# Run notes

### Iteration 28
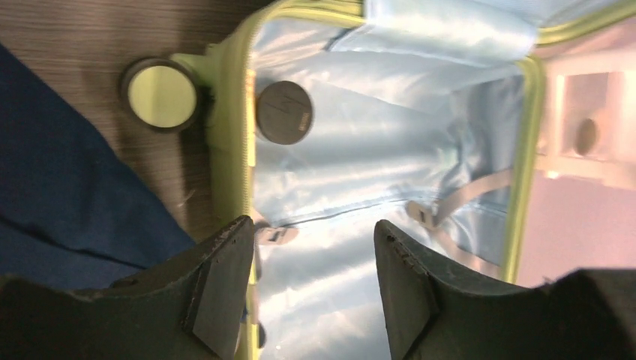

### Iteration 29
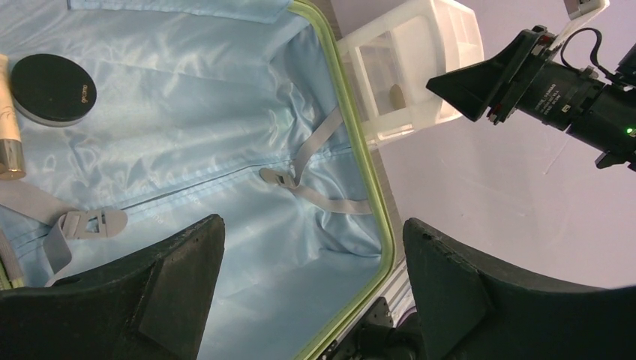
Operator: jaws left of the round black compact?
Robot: No
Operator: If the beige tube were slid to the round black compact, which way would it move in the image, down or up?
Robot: Up
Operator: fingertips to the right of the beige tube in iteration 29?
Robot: Yes
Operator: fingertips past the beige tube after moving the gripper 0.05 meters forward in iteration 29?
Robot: No
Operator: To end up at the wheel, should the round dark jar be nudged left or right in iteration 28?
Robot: Left
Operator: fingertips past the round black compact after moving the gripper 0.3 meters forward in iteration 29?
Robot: Yes
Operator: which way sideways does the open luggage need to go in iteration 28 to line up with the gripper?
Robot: Right
